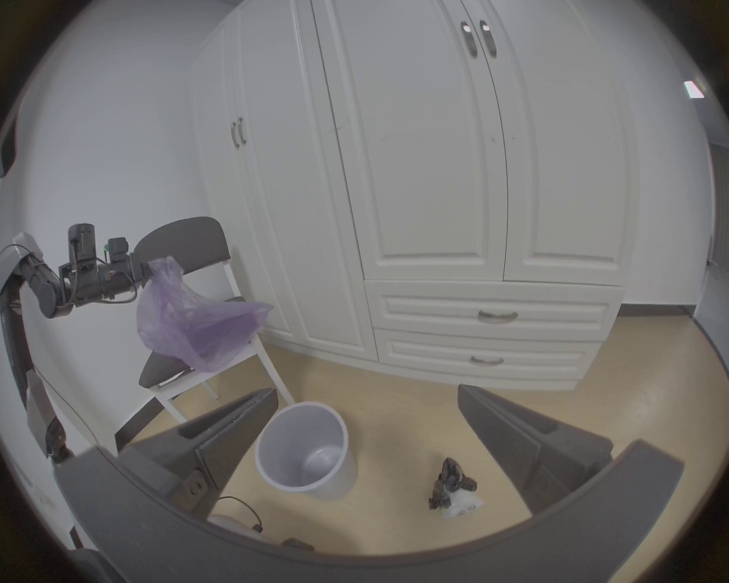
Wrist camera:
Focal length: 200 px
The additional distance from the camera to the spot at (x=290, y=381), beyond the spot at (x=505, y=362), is 0.303 metres.
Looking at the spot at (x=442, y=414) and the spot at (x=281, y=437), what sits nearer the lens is the spot at (x=281, y=437).
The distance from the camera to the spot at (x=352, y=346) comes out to 0.796 metres.
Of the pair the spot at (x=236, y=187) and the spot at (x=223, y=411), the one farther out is the spot at (x=236, y=187).
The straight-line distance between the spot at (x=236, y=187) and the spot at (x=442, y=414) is 1.161 metres.
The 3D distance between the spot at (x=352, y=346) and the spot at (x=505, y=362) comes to 0.572 metres.
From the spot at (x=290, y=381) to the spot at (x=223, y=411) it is 0.926 metres.
